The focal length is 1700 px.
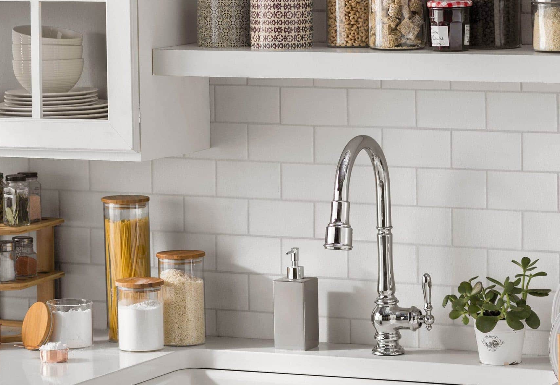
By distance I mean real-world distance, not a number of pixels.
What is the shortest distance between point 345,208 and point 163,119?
0.51 meters

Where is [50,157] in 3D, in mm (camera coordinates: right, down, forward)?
(-481, -73, 3565)

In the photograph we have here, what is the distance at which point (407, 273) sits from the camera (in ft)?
12.3

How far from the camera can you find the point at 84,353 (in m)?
3.73

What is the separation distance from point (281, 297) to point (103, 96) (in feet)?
1.95

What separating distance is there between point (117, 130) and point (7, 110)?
0.94 feet

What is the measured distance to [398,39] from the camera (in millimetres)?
3279

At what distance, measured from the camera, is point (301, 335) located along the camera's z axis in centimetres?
372

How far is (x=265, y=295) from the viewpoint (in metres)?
3.96

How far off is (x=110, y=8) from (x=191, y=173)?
0.68 m

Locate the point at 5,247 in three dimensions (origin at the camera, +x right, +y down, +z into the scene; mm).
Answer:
(-631, 125, 3908)

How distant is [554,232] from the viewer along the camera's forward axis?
355 centimetres

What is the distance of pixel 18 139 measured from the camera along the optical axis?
3578 millimetres

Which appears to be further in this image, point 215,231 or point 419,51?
point 215,231

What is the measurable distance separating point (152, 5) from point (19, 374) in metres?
0.80

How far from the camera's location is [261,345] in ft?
12.6

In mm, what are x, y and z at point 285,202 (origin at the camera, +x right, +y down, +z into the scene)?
(13, 22, 3885)

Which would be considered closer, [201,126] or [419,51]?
[419,51]

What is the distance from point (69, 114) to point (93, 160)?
38 cm

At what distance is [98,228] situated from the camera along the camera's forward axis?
4.16 metres
